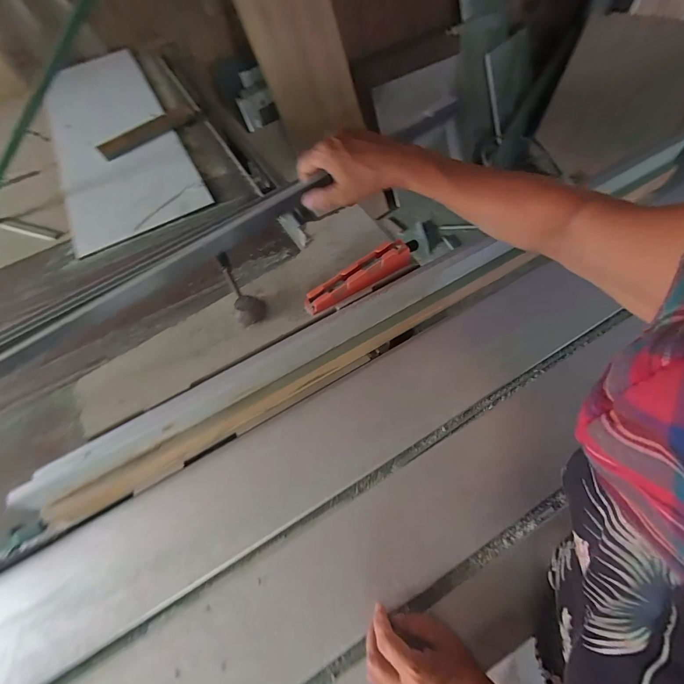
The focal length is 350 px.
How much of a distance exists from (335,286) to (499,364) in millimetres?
293

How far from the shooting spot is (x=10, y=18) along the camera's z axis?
93.9 centimetres

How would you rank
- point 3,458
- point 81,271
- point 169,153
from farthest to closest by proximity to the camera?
point 169,153, point 81,271, point 3,458

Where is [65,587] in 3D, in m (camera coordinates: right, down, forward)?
(-0.348, 0.309, 0.439)

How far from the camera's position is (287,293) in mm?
580

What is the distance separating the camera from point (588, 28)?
4.275ft

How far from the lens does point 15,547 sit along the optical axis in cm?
45.5

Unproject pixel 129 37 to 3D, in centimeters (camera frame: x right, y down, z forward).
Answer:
(-64.4, -92.3, 105.5)

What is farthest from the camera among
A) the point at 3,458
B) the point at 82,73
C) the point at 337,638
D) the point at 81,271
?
the point at 82,73

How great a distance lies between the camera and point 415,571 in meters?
0.416

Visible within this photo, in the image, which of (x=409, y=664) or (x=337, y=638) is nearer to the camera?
(x=409, y=664)

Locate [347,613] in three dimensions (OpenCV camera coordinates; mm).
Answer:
(7, 313, 401)

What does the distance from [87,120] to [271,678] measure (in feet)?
3.921

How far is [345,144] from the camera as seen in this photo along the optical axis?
377 millimetres

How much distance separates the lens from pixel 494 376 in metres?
0.556

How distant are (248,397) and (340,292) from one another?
8.26 inches

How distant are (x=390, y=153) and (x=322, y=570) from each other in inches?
19.30

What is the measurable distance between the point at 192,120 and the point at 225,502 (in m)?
0.945

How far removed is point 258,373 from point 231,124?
33.91 inches

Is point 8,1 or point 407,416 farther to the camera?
point 8,1

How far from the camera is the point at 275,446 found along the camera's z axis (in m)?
0.512

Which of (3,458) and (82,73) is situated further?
(82,73)

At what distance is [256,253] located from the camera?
695mm
